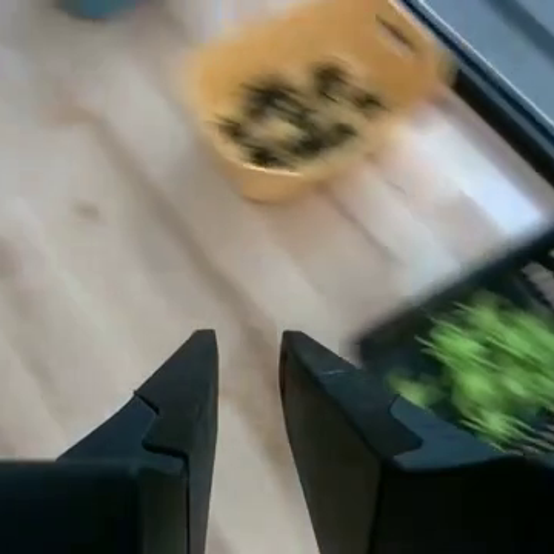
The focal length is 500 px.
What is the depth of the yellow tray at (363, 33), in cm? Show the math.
Physical size ≈ 15.8 cm
Edge pixels: (210, 143), (421, 28)
Apparent size = √((421 − 210)² + (143 − 28)²) = 240 px
Distance from the camera = focal length × physical size / apparent size = 500 × 15.8 / 240 = 32.9 cm
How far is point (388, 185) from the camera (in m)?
0.35
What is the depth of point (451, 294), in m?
0.29
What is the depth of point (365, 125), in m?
0.35
